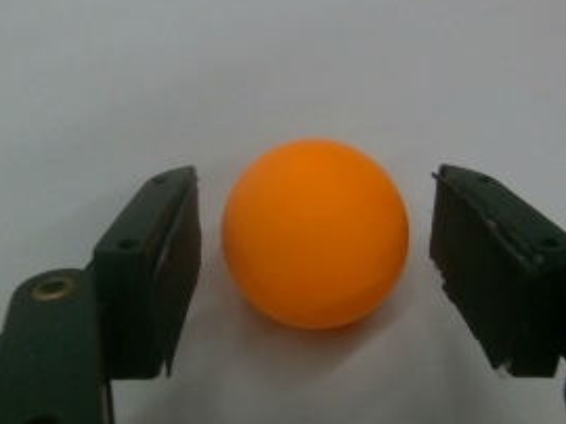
How far is the orange ball from me, looking through this camera? Measure in centimeters. Digits only. Answer: 8.4
To pick up the orange ball, how wide is it across? Measure in centimeters. Digits only. Answer: 3.7
